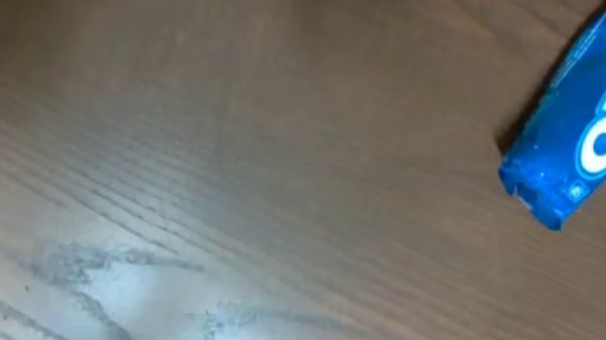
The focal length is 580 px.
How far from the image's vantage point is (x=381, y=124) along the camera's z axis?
13.23 inches

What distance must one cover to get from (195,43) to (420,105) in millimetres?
133

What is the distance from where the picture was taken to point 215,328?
0.34m

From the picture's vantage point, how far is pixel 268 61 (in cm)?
32.7

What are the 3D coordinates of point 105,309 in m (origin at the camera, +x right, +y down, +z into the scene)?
(-0.119, 0.084, 0.337)

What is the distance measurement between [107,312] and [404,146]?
203 millimetres

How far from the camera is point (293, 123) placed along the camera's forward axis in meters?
0.33

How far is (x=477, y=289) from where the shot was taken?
353 millimetres

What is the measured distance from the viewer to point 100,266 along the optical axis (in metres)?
0.33

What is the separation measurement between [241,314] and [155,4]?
188mm

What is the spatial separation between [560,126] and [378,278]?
13.0 cm

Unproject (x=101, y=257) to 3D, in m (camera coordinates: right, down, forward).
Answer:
(-0.120, 0.052, 0.333)

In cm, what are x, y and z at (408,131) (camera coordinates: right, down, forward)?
(6.0, -2.2, 33.8)

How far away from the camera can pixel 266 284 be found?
34.3cm

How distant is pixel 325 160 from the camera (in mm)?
336

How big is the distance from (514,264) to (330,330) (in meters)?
0.12

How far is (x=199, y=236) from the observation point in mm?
336

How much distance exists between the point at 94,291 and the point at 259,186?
118mm

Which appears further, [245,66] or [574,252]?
[574,252]
